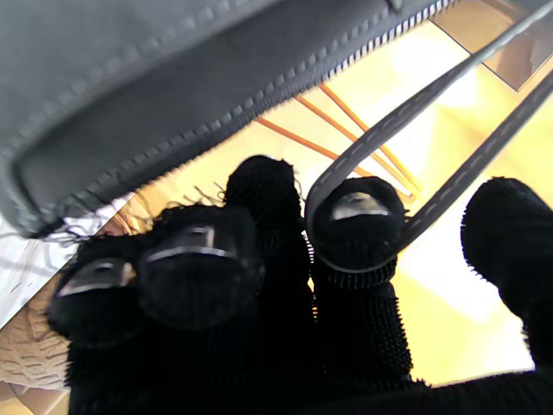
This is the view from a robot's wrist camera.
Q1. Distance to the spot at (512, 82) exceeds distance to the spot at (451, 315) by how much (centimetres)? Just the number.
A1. 10.1

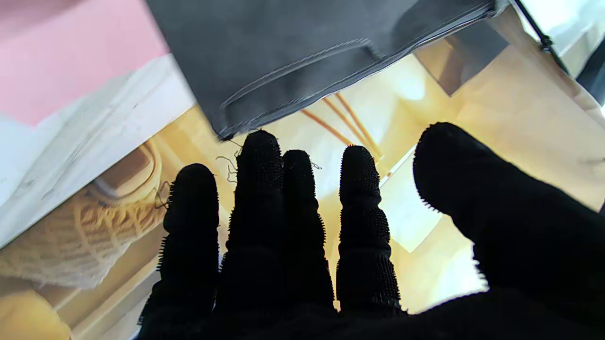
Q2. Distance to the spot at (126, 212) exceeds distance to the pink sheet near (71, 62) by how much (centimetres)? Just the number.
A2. 23.8

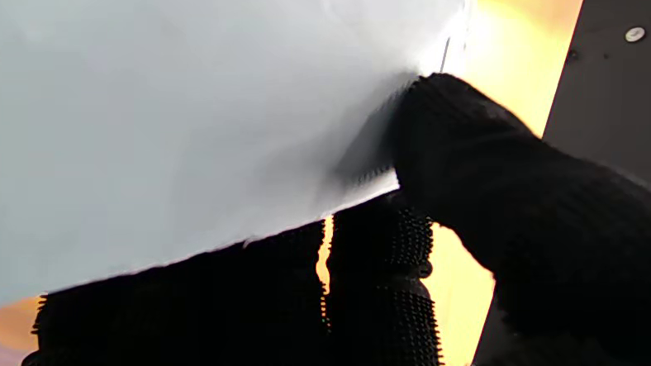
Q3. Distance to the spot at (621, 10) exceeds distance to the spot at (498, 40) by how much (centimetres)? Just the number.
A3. 240.8

